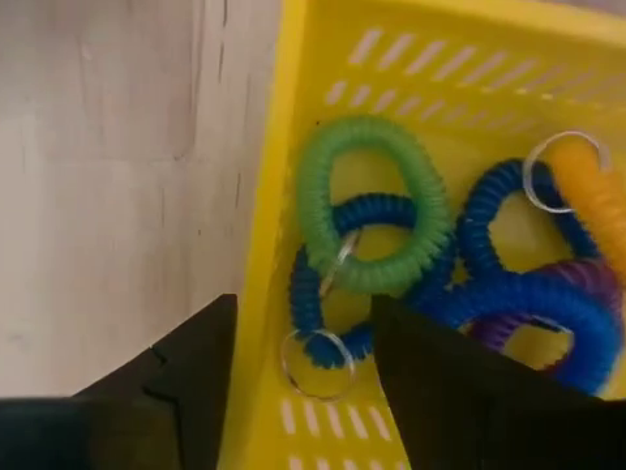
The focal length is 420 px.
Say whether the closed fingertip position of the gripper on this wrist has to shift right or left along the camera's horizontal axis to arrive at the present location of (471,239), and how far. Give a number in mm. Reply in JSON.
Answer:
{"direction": "right", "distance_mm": 48}

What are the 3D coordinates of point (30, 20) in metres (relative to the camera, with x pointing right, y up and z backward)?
(-0.083, 0.063, -0.117)

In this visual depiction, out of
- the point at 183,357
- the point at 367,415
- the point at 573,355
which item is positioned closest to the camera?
the point at 183,357

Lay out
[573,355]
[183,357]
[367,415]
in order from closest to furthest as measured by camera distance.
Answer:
[183,357], [573,355], [367,415]

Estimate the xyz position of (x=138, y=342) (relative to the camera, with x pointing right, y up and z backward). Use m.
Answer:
(-0.055, -0.034, -0.129)

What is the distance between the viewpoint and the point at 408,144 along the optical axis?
12.4cm

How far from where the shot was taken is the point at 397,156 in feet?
0.410

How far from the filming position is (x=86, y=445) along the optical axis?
1.33 inches

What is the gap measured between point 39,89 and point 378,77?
0.099m

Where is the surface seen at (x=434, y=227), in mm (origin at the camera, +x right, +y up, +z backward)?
(34, 2, -122)

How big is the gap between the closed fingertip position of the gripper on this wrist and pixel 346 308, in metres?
0.028

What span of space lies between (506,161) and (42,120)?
0.143 metres

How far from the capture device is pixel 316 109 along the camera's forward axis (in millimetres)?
123

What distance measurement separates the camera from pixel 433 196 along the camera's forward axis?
0.123 metres

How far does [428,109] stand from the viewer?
0.127 metres

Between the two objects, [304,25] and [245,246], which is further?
[245,246]

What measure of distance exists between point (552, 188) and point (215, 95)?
0.356 ft

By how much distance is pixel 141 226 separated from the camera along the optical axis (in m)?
0.127

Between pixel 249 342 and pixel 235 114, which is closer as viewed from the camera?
pixel 249 342

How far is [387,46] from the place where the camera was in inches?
4.02

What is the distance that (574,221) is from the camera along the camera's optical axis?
0.140 m

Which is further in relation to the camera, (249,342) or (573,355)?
(573,355)

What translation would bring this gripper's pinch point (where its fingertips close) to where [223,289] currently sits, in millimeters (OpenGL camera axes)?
(-29, 2, -24)

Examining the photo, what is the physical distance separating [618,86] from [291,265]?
0.094 metres

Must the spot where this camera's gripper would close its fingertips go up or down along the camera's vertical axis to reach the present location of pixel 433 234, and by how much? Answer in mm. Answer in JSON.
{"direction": "up", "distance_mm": 19}

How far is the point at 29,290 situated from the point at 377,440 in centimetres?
12.1

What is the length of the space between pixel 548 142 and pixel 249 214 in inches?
3.66
